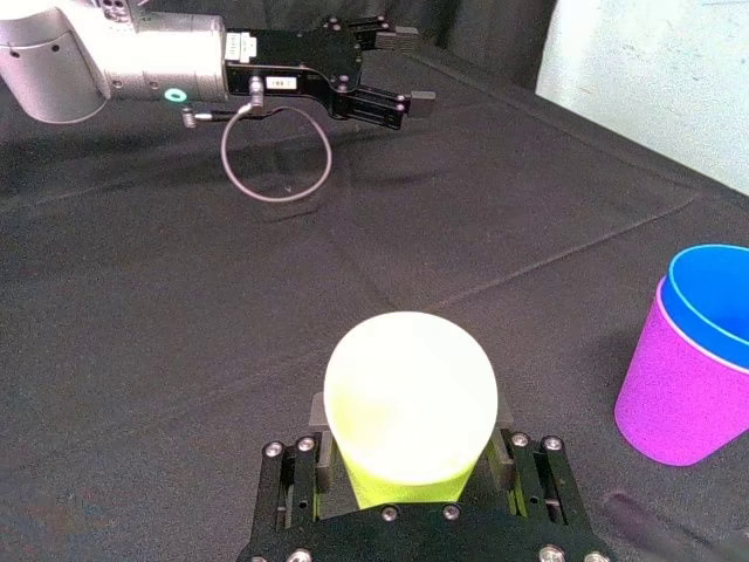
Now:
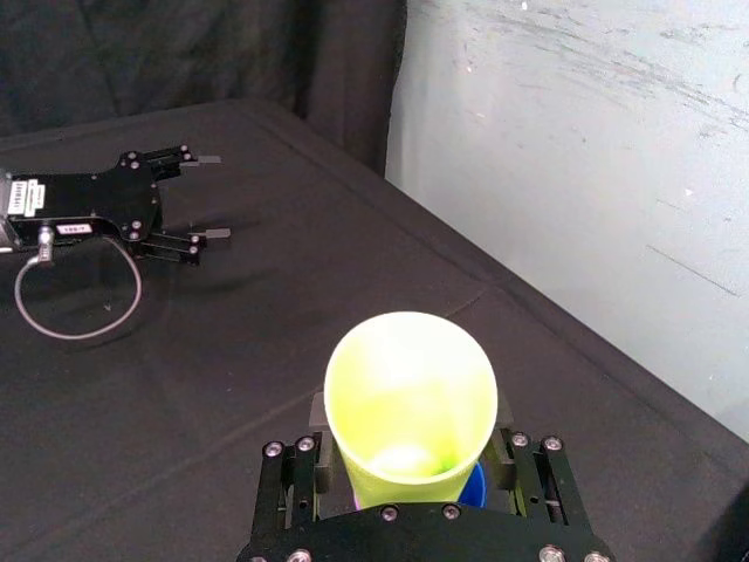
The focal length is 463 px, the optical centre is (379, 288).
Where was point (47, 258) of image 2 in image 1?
[260, 104]
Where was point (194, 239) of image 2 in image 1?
[400, 98]
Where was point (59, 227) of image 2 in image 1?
[267, 80]
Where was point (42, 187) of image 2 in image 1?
[254, 40]
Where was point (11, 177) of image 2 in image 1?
[225, 29]
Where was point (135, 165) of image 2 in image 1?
[337, 28]
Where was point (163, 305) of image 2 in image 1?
[342, 190]
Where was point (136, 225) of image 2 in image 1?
[344, 78]
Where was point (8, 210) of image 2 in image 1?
[225, 56]
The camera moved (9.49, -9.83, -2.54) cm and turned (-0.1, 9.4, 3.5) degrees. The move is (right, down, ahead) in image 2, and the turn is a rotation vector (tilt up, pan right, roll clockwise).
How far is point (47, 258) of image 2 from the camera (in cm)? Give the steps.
Same point in image 1: (260, 104)
Lens distortion: small
Without the rotation = (260, 104) rotated by (0.1, -9.4, -3.5) degrees = (162, 102)
Shift in y = 102 - 258 = -156 px
Pixels from centre = 102 - 288 = -186 px
Depth = (focal length × move down - pixels from centre × move ahead) / shift = (463 × (-9.83) - (-186) × (-2.54)) / (-156) = (-4551.29 - 472.44) / (-156) = -5023.73 / (-156) = 32.2 cm
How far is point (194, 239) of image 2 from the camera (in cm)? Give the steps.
Same point in image 1: (400, 98)
Lens distortion: small
Without the rotation = (400, 98) rotated by (0.1, -9.4, -3.5) degrees = (312, 97)
Shift in y = 97 - 239 = -142 px
Pixels from centre = 97 - 288 = -191 px
Depth = (focal length × move down - pixels from centre × move ahead) / shift = (463 × (-9.83) - (-191) × (-2.54)) / (-142) = (-4551.29 - 485.14) / (-142) = -5036.43 / (-142) = 35.5 cm
